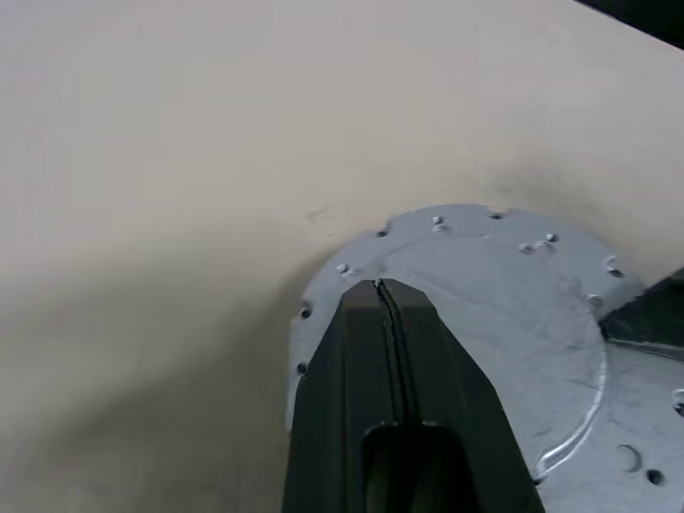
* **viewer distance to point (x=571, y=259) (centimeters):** 12
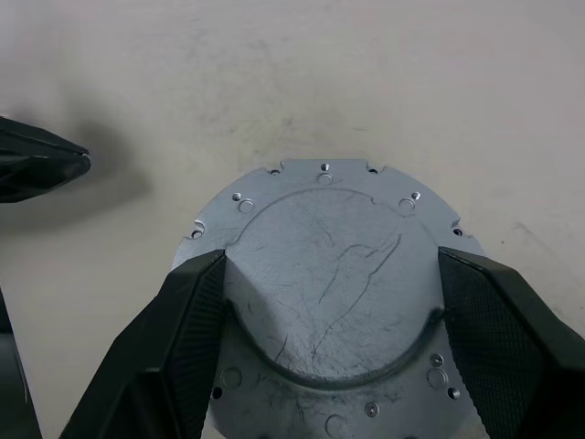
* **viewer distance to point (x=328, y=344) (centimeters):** 9
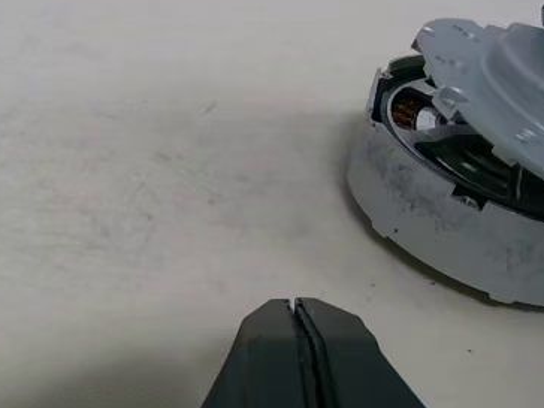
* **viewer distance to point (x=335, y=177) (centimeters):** 18
